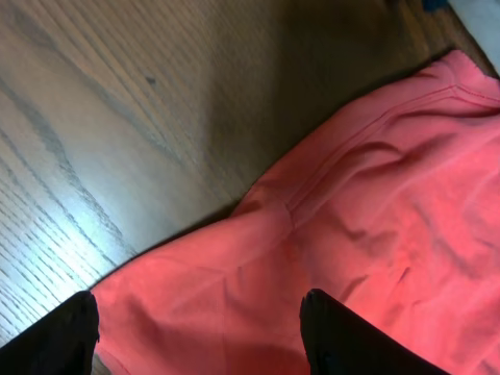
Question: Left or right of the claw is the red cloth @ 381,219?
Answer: Right.

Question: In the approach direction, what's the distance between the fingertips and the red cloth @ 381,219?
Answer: 150 mm.

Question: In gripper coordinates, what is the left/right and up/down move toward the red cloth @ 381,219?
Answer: 139 mm right; 62 mm down.

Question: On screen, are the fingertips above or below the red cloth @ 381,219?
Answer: Below.

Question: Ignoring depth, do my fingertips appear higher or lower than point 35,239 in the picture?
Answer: Lower.

